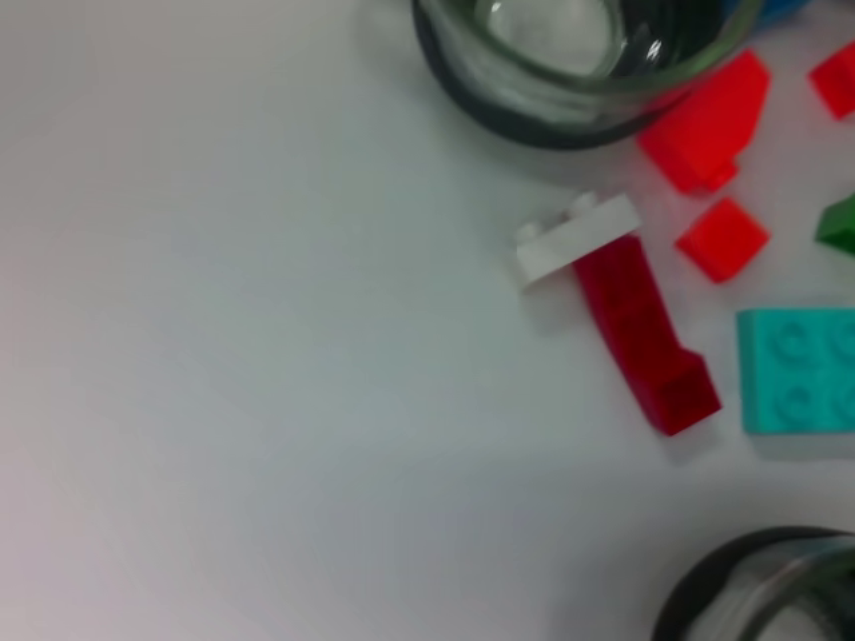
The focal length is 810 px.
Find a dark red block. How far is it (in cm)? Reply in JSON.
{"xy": [648, 333], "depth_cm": 20.4}
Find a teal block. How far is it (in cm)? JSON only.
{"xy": [796, 367], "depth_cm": 20.9}
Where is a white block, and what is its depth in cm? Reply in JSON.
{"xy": [577, 239], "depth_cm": 20.9}
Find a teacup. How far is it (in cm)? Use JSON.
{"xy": [589, 55], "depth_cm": 22.0}
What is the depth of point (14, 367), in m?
0.196
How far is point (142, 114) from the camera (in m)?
0.207
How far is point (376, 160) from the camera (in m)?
0.212
